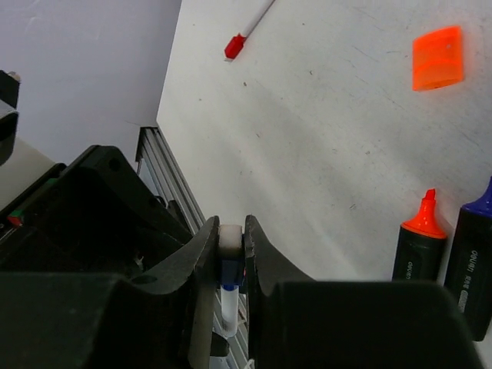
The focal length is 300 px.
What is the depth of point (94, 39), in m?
0.523
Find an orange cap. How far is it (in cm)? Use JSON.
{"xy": [438, 53], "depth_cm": 17.4}
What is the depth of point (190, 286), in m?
0.067
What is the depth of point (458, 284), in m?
0.171
